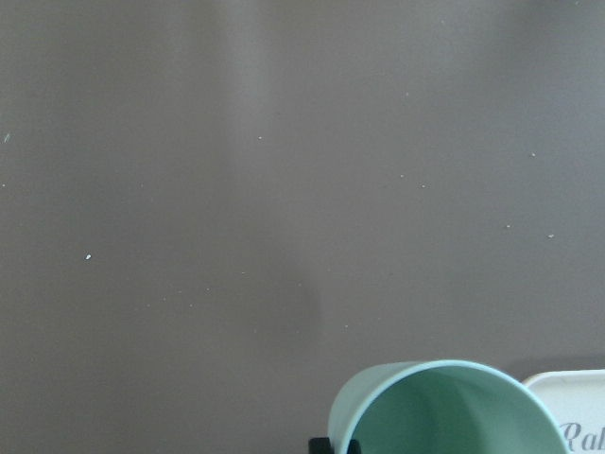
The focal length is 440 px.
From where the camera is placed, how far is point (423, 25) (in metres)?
0.346

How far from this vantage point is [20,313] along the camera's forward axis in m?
0.305

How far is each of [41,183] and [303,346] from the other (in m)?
0.225

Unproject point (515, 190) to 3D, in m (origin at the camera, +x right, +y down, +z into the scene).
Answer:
(0.156, -0.029, 0.323)

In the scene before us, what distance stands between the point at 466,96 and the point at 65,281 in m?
0.324

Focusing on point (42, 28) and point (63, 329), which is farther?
point (42, 28)

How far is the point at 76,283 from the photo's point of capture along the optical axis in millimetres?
309

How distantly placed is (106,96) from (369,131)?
7.93 inches

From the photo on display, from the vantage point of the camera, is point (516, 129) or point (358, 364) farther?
point (516, 129)

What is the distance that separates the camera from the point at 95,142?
0.328 meters

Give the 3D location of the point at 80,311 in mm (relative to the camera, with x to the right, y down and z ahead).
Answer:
(-154, 57, 305)

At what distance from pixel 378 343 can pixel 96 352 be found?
7.60 inches

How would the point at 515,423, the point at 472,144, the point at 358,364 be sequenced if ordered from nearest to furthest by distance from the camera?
the point at 515,423 → the point at 358,364 → the point at 472,144

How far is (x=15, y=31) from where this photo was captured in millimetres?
344

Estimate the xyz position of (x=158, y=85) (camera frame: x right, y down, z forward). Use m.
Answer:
(-0.110, -0.110, 0.336)

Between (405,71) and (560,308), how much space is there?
0.207m

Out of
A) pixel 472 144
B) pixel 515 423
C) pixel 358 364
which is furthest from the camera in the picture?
pixel 472 144

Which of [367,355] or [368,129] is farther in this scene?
[368,129]

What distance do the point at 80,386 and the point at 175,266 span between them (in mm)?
101

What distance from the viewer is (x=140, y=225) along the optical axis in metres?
0.316

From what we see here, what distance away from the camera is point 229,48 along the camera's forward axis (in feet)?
1.121

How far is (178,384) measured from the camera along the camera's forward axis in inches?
11.70

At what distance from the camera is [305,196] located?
32.1 cm
